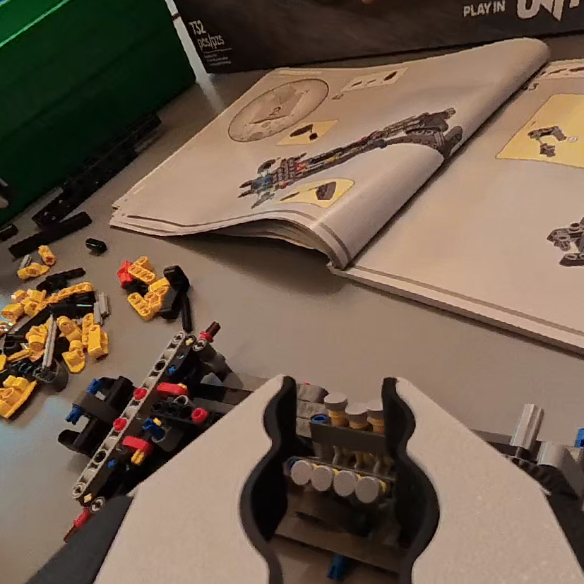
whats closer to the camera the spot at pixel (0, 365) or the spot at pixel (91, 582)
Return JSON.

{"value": "spot at pixel (91, 582)"}

